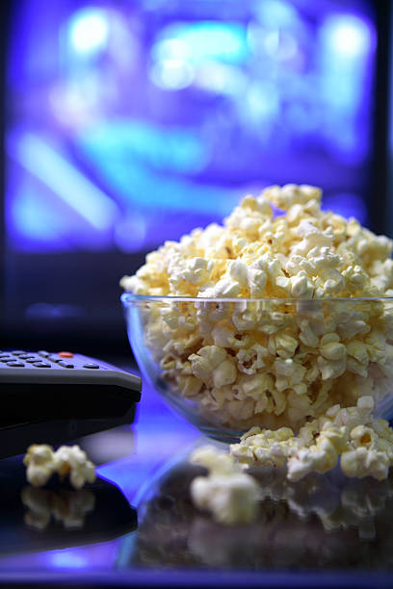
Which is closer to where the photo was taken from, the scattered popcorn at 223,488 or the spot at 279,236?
The scattered popcorn at 223,488
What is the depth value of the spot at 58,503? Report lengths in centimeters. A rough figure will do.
Around 44 cm
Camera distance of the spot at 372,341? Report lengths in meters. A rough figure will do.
Around 0.48 m
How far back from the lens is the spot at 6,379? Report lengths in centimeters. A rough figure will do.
Around 49 cm
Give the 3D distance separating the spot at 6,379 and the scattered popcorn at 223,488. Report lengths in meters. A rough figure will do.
Around 0.16 m
